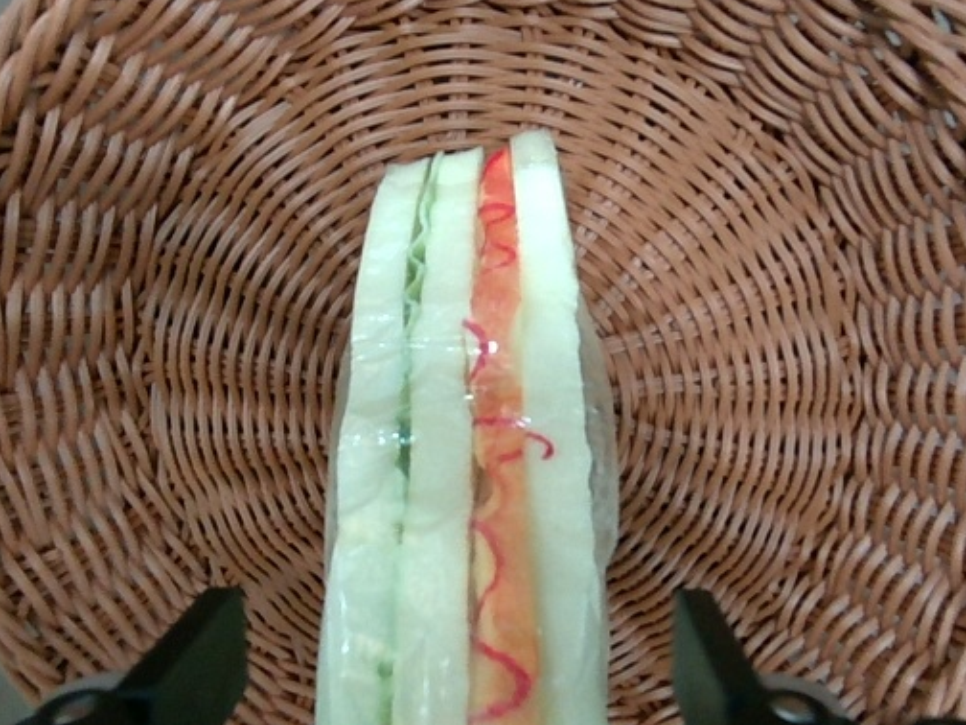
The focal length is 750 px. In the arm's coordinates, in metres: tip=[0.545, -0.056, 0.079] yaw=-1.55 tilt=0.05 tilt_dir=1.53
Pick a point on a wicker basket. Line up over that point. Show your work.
Wicker basket: pixel (861, 279)
Where the gripper would land: (465, 603)
Offset right in the image ≈ 0.106 m
Offset up in the image ≈ 0.067 m
Image right, in the arm's axes = (cos(yaw), sin(yaw)) = (cos(-1.55), sin(-1.55)) = (0.021, -1.000)
Image up, in the arm's axes = (-sin(yaw), cos(yaw)) = (1.000, 0.021)
Move = offset right · image right + offset up · image up = 0.106 · (0.021, -1.000) + 0.067 · (1.000, 0.021) = (0.069, -0.105) m
New position = tip + move = (0.545, -0.056) + (0.069, -0.105) = (0.614, -0.161) m
Length of the move = √(0.069² + (-0.105)²) = 0.126 m
Lined up before the move (within 0.02 m)? 0.126 ≥ 0.02, so no
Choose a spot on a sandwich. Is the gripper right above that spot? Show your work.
Sandwich: pixel (468, 509)
Where the gripper would land: (465, 603)
Offset right in the image ≈ 0.004 m
Offset up in the image ≈ 0.031 m
Image right, in the arm's axes = (cos(yaw), sin(yaw)) = (cos(-1.55), sin(-1.55)) = (0.021, -1.000)
Image up, in the arm's axes = (-sin(yaw), cos(yaw)) = (1.000, 0.021)
Move = offset right · image right + offset up · image up = 0.004 · (0.021, -1.000) + 0.031 · (1.000, 0.021) = (0.031, -0.003) m
New position = tip + move = (0.545, -0.056) + (0.031, -0.003) = (0.576, -0.059) m
Length of the move = √(0.031² + (-0.003)²) = 0.031 m
Lined up (within 0.02 m)? 0.031 ≥ 0.02, so no
